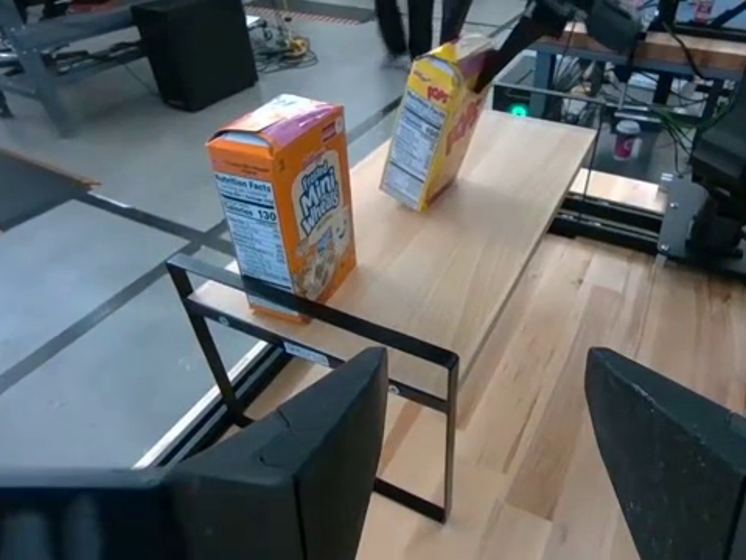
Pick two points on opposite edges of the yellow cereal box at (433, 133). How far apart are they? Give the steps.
Actual span ≈ 13.0 cm
Edges: (413, 208), (458, 41)
Apparent span = √((458 − 413)² + (208 − 41)²) = 173 px
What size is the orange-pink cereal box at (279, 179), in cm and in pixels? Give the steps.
Actual span ≈ 10.7 cm
Edges: (273, 100), (289, 291)
Apparent span = √((289 − 273)² + (291 − 100)²) = 192 px
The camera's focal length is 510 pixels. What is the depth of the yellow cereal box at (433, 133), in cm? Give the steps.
Depth = focal length × actual span ÷ apparent span = 510 × 13.0 ÷ 173 = 38.3 cm
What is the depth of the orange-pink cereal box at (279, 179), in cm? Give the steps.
Depth = focal length × actual span ÷ apparent span = 510 × 10.7 ÷ 192 = 28.4 cm
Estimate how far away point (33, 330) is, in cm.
167.3
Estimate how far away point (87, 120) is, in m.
2.97
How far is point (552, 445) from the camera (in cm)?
42.6
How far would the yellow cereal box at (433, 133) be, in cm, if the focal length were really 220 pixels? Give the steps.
Depth = focal length × actual span ÷ apparent span = 220 × 13.0 ÷ 173 = 16.5 cm
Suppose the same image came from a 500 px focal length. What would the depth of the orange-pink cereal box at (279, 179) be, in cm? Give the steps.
Depth = focal length × actual span ÷ apparent span = 500 × 10.7 ÷ 192 = 27.9 cm
